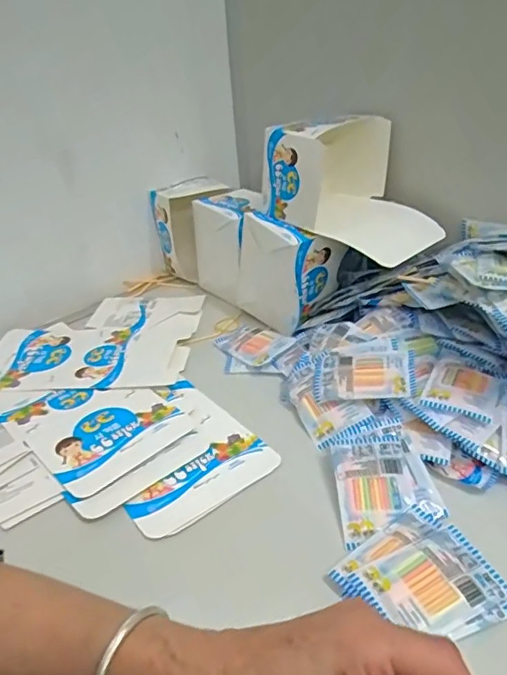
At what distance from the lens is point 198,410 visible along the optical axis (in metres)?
0.58

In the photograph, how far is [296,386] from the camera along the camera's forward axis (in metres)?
0.58

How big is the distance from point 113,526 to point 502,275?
0.42m

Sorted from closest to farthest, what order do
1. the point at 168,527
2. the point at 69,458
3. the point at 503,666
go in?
the point at 503,666
the point at 168,527
the point at 69,458

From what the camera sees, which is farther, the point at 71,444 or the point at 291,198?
the point at 291,198

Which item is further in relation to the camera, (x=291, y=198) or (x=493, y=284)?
(x=291, y=198)

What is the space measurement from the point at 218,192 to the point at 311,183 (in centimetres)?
22.0

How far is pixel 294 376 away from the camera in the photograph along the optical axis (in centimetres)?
58.9

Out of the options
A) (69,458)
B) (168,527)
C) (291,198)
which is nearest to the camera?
(168,527)

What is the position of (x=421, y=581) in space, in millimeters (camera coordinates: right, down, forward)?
(123, 178, 385)

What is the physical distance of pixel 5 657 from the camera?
0.27 m

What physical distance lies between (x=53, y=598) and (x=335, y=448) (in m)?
0.28

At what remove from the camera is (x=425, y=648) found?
0.796 ft

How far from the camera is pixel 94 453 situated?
0.53m

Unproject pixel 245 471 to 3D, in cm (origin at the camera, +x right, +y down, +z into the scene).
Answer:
(-0.8, 12.8, 50.3)

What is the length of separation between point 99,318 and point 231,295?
198 millimetres

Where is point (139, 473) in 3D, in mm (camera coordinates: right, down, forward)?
(-109, 130, 504)

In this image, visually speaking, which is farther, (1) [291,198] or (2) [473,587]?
(1) [291,198]

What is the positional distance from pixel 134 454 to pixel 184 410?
0.08 metres

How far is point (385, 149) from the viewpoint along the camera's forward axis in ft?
2.28

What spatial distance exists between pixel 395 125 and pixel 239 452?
46.3 cm

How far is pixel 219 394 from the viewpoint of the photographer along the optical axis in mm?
635

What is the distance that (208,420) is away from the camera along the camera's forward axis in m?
0.57
